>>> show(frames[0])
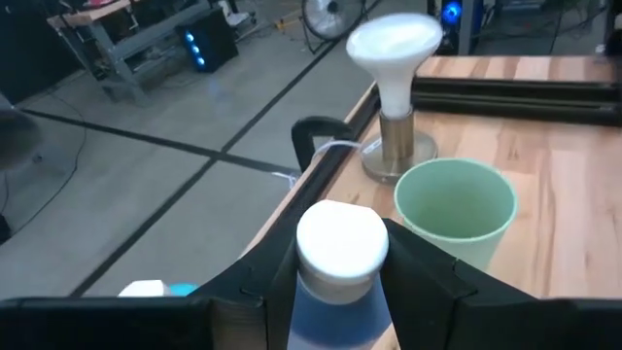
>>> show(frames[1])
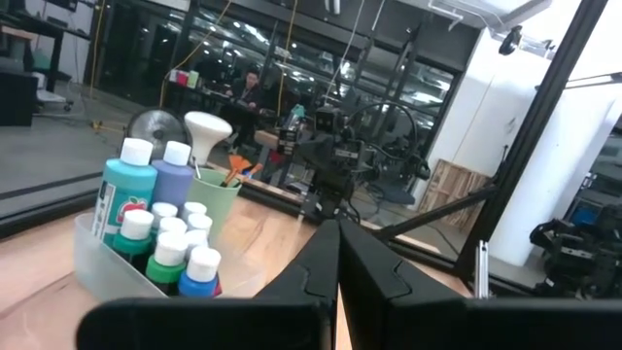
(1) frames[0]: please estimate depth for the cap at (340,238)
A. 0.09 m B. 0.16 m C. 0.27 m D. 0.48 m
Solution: A
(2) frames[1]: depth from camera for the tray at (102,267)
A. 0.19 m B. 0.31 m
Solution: B
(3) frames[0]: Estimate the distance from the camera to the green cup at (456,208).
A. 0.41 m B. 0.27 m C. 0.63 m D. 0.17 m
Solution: B
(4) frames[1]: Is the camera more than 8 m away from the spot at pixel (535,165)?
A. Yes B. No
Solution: B
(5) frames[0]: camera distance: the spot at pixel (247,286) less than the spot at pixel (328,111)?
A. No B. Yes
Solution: B
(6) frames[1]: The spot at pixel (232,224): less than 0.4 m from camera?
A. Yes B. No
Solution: B
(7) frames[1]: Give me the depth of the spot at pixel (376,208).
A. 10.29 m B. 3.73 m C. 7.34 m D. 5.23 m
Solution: B
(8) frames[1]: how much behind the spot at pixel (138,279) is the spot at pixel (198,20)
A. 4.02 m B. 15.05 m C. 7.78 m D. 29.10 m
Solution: A
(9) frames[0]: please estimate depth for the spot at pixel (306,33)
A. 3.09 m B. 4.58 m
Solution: A
